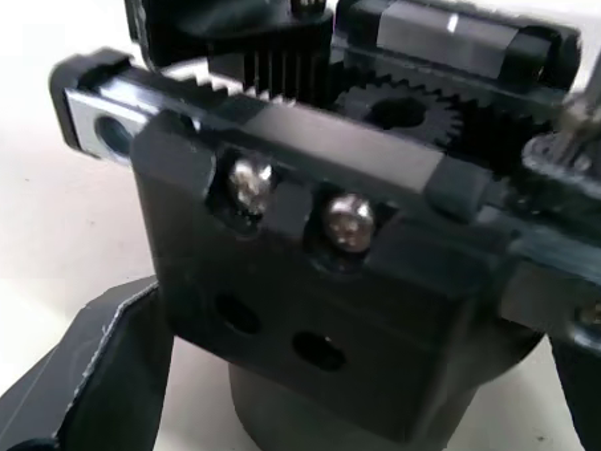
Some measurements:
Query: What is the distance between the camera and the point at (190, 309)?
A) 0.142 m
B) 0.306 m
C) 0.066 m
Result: C) 0.066 m
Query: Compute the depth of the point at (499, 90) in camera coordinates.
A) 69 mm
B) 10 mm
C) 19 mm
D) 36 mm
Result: A) 69 mm
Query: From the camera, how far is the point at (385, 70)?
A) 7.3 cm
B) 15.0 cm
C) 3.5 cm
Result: A) 7.3 cm
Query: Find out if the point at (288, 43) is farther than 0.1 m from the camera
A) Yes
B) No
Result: B) No
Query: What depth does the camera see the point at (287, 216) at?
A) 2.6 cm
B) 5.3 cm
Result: B) 5.3 cm
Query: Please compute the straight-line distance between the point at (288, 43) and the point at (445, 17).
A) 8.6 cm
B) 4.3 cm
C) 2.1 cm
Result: C) 2.1 cm
